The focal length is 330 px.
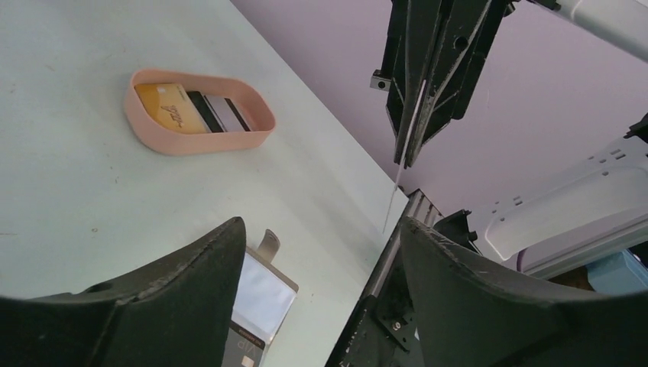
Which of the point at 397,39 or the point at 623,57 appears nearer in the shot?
the point at 397,39

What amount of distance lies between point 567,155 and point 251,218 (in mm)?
607

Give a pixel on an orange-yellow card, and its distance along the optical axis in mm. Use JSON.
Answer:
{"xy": [164, 107], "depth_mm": 378}

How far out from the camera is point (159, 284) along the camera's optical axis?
75mm

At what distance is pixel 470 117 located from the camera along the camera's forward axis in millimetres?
670

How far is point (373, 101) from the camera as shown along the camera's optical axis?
2.410ft

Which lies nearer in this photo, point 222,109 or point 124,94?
point 124,94

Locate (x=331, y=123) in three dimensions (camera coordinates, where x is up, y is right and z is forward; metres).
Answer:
(0.128, 0.012, 0.686)

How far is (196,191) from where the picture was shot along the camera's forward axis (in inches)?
14.69

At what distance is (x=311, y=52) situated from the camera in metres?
0.746

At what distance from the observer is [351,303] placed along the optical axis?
42.7 centimetres

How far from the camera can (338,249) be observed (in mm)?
471

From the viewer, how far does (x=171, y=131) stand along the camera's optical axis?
341 mm

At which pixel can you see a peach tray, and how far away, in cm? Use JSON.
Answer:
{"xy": [191, 141], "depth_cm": 36.5}

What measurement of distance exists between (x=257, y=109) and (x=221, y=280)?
1.347 ft

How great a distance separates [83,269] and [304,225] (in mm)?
255

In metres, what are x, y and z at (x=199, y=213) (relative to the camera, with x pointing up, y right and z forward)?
(-0.032, -0.138, 0.358)

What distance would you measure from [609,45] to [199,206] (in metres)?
0.681
